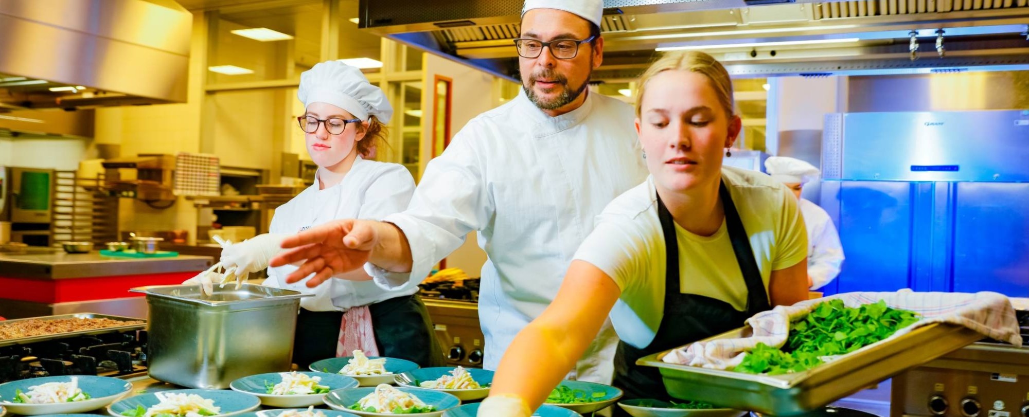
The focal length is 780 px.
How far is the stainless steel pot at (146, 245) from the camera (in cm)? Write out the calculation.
Opposite edges: (130, 239), (163, 239)
Physical size: about 20.0 cm
Apparent size = 163 - 130 = 33 px
Distance = focal length * physical size / apparent size = 780 * 20.0 / 33 = 472.7 cm
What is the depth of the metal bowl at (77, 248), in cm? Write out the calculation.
Opposite edges: (61, 247), (93, 247)
Physical size: about 19.2 cm
Apparent size = 93 - 61 = 32 px
Distance = focal length * physical size / apparent size = 780 * 19.2 / 32 = 468.0 cm
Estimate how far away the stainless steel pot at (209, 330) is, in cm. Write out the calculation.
Opposite edges: (130, 291), (298, 292)
Physical size: about 34.4 cm
Apparent size = sqrt((298 - 130)^2 + (292 - 291)^2) = 168 px
Distance = focal length * physical size / apparent size = 780 * 34.4 / 168 = 159.7 cm
